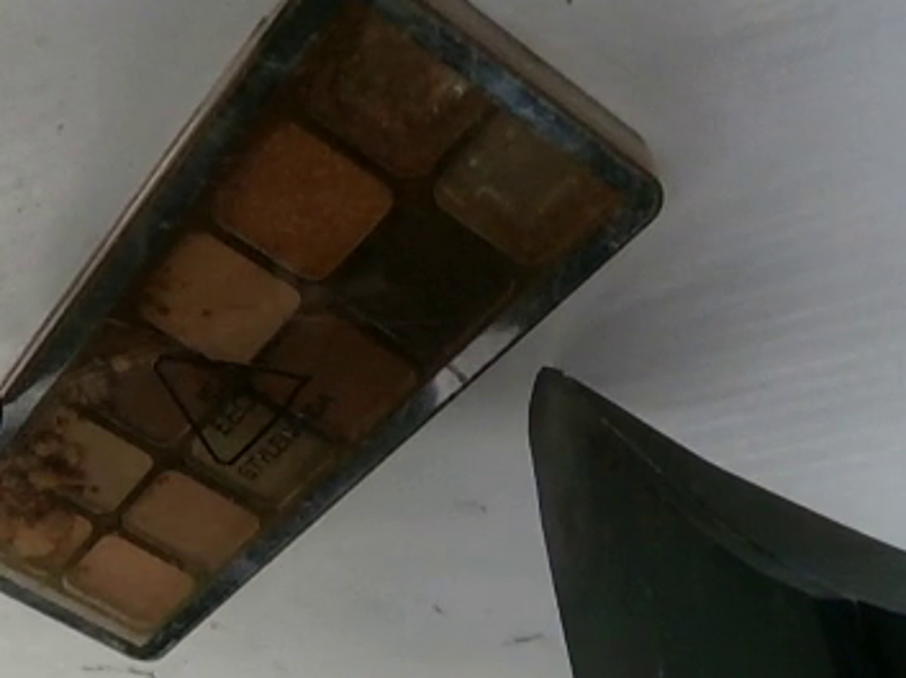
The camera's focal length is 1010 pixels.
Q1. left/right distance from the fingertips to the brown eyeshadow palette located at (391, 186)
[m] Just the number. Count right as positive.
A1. 0.017

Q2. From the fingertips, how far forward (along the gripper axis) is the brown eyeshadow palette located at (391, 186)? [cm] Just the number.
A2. 1.0

